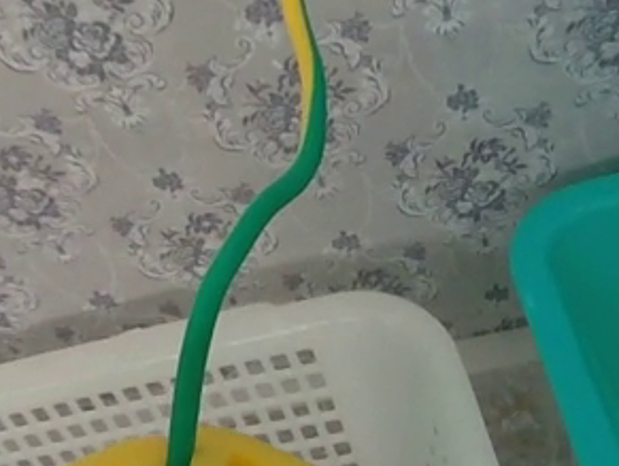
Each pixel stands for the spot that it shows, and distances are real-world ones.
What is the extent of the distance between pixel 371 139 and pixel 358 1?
65 mm

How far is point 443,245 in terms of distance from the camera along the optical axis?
381 millimetres

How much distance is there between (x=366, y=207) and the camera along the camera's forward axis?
35.5 centimetres

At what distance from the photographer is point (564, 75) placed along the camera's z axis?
1.029 ft

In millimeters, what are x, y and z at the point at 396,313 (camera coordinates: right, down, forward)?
(30, 29, 312)

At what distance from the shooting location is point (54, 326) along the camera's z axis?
0.394 meters

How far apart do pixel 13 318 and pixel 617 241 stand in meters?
0.262

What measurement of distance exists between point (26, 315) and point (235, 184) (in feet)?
0.430

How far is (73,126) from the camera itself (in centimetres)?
29.9

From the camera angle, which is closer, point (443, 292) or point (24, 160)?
point (24, 160)

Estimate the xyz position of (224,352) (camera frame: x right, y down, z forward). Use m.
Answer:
(-0.034, 0.046, 0.326)

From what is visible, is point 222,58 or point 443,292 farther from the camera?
point 443,292

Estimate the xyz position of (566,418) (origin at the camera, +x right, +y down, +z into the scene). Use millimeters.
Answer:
(78, 56, 278)

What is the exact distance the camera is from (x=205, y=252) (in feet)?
1.196

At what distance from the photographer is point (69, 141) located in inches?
11.96

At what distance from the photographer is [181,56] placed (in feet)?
0.921

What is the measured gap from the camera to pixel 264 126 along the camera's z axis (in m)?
0.312

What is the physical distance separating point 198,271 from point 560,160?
0.514 ft

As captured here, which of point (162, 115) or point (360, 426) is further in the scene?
point (360, 426)

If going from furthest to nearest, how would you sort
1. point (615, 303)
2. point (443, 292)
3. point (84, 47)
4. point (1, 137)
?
point (443, 292), point (615, 303), point (1, 137), point (84, 47)

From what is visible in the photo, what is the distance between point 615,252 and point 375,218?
0.091 metres

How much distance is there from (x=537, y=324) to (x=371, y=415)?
80 millimetres

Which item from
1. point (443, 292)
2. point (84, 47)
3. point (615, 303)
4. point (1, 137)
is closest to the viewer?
point (84, 47)
